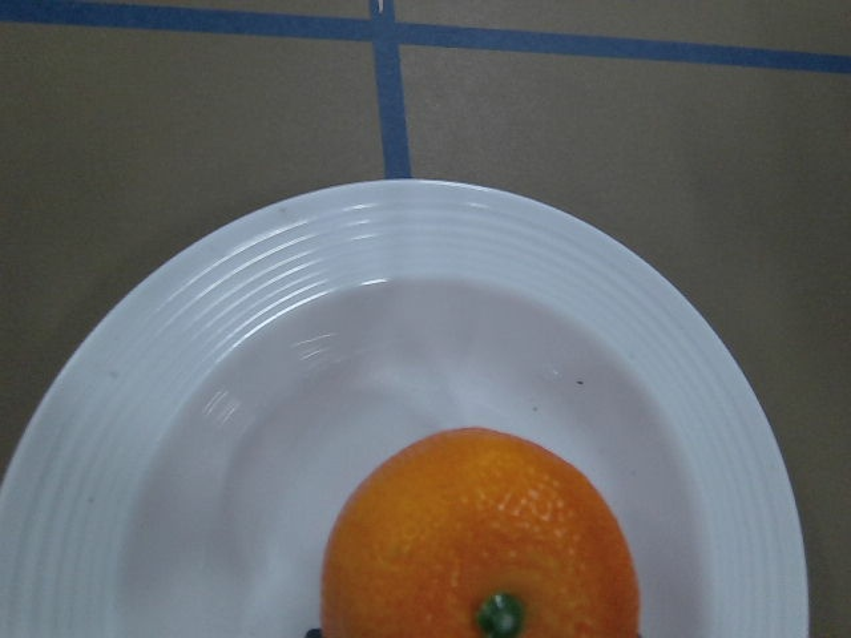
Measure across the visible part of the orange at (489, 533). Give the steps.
Actual size ≈ 7.1 cm
Edges: (333, 533), (621, 533)
Size in the image = 621 - 333 = 288 px
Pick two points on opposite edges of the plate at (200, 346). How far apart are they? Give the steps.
Actual size ≈ 20.5 cm
Edges: (37, 408), (761, 408)
Size in the image = 761 - 37 = 724 px
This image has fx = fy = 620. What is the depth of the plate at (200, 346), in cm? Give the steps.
Distance from the camera = focal length * actual size / size in the image = 620 * 20.5 / 724 = 17.6 cm
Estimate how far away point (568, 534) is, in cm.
14.0
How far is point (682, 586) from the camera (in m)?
0.188
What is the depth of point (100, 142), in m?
0.207
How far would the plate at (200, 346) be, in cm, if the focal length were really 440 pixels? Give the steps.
Distance from the camera = focal length * actual size / size in the image = 440 * 20.5 / 724 = 12.5 cm
